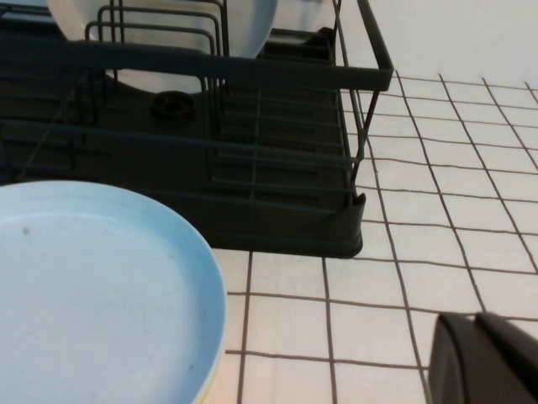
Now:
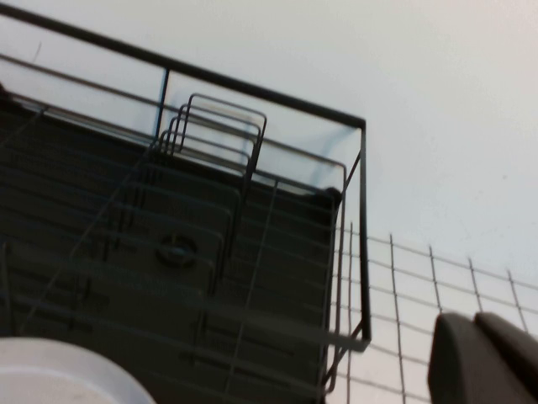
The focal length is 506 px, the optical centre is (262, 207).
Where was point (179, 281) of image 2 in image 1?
[180, 131]
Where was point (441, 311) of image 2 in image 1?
[463, 123]
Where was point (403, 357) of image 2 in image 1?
[433, 165]
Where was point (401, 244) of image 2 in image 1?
[409, 76]
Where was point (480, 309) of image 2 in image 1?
[503, 116]
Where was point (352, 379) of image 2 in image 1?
[383, 189]
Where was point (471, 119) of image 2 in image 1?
out of view
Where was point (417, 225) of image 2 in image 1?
[421, 52]
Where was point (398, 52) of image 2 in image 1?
out of view
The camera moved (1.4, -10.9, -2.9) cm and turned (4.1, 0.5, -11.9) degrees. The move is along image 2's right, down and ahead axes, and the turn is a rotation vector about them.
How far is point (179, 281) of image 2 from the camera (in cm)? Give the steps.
Same point in image 1: (180, 131)
Lens distortion: small
Corrected for the turn = (180, 131) rotated by (-4.1, -0.5, 11.9) degrees = (190, 152)
Parallax in y = 152 - 281 = -129 px
Pixels from centre = 152 - 207 = -55 px
Depth = (focal length · move down - pixels from centre · move ahead) / parallax = (506 · (-10.9) - (-55) · (-2.9)) / (-129) = (-5515.4 - 159.5) / (-129) = -5674.9 / (-129) = 44.0 cm
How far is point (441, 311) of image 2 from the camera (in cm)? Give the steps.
Same point in image 1: (463, 123)
Lens distortion: small
Corrected for the turn = (463, 123) rotated by (-4.1, -0.5, 11.9) degrees = (466, 202)
Parallax in y = 202 - 311 = -109 px
Pixels from centre = 202 - 207 = -5 px
Depth = (focal length · move down - pixels from centre · move ahead) / parallax = (506 · (-10.9) - (-5) · (-2.9)) / (-109) = (-5515.4 - 14.5) / (-109) = -5529.9 / (-109) = 50.7 cm
